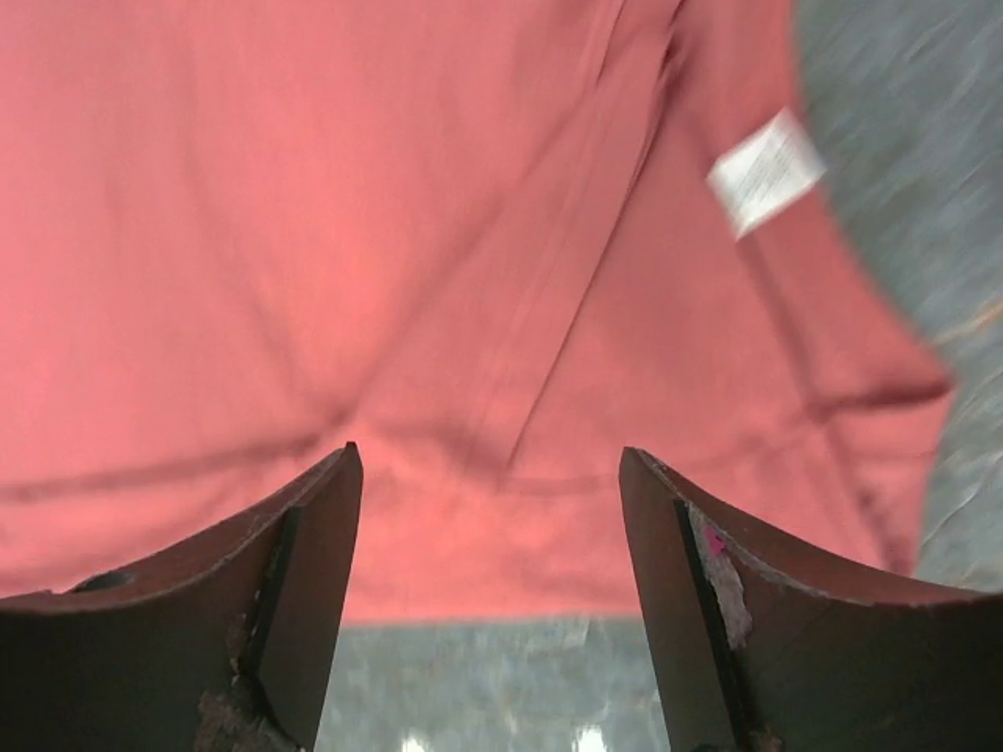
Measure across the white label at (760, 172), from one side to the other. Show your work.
Actual span ≈ 2.7 cm
Opposite edges: (741, 145), (786, 207)
Apparent span = √((786 - 741)² + (207 - 145)²) = 77 px
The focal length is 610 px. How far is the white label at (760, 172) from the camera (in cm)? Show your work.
Distance from the camera = focal length × actual span / apparent span = 610 × 2.7 / 77 = 21.4 cm
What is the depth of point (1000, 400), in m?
0.209
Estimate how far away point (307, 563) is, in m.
0.107
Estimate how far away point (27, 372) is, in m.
0.349
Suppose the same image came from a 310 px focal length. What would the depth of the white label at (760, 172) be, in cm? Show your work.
Distance from the camera = focal length × actual span / apparent span = 310 × 2.7 / 77 = 10.9 cm
